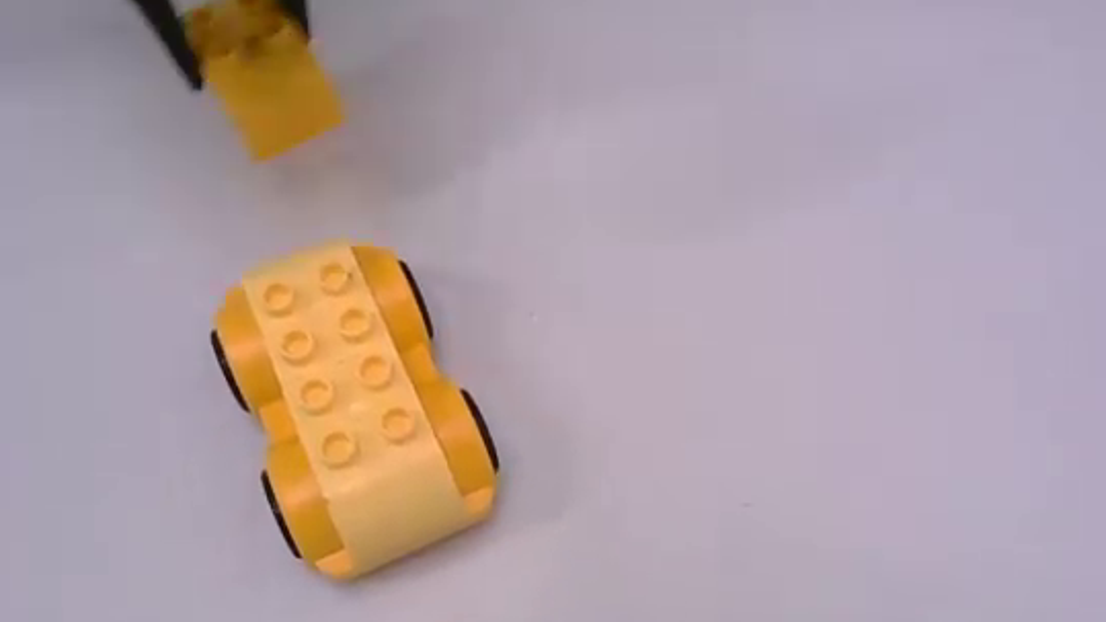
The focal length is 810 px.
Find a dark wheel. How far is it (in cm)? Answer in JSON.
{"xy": [218, 347], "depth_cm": 22.3}
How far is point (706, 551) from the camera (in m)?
0.232
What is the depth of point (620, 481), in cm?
24.0
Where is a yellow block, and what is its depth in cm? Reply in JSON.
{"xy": [263, 70], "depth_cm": 24.6}
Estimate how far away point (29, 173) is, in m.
0.281
